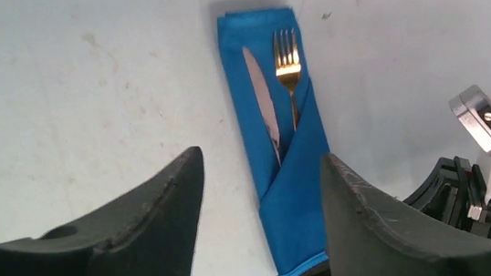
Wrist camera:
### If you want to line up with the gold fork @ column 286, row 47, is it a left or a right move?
Right

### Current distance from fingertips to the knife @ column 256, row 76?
9.3in

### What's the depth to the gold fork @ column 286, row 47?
15.2in

